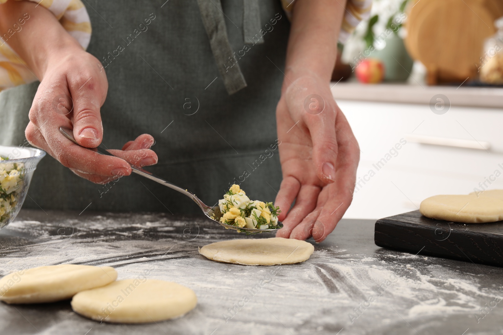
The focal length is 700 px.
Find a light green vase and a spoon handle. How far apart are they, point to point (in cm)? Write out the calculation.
Light green vase: at (394, 59), depth ≈ 137.2 cm
Spoon handle: at (139, 170), depth ≈ 54.7 cm
Gap in the image plane ≈ 42.3 cm
Depth gap = 137.2 - 54.7 = 82.5 cm
Total distance = √(gap in the image plane² + depth gap²) = √(42.3² + 82.5²) = 92.7 cm
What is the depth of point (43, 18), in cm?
59.6
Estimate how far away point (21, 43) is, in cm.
59.8
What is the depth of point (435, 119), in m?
1.051
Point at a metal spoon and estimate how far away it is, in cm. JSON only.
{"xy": [204, 208], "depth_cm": 58.8}
